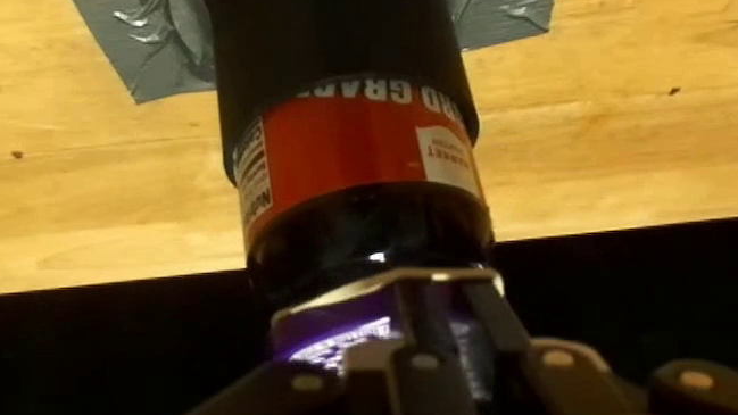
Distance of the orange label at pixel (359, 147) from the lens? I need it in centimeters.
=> Around 21.4 centimeters.
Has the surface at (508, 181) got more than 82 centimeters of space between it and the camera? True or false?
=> False
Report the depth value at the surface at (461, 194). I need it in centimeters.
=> 21.9 centimeters, roughly.
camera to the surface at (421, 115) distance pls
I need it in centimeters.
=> It's roughly 22.5 centimeters from the lens.
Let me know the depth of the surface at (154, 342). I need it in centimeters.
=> Around 68.3 centimeters.
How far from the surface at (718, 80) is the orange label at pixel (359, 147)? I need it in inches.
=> Somewhere around 9.5 inches.
